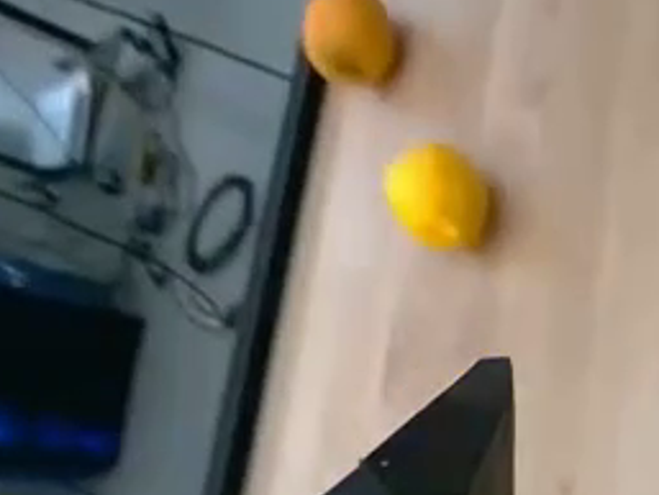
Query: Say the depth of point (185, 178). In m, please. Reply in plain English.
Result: The estimated depth of point (185, 178) from the camera is 2.873 meters.
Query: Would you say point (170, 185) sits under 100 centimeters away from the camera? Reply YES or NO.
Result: NO
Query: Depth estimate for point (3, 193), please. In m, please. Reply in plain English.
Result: Seen from the camera, point (3, 193) lies at a depth of 3.357 meters.
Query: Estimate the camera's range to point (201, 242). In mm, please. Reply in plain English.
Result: Point (201, 242) lies at roughly 2633 millimeters from the camera.
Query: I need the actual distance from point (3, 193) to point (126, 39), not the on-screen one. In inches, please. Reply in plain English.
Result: As the crow flies, point (3, 193) to point (126, 39) is 28.5 inches.
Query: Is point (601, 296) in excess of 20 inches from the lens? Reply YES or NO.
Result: NO
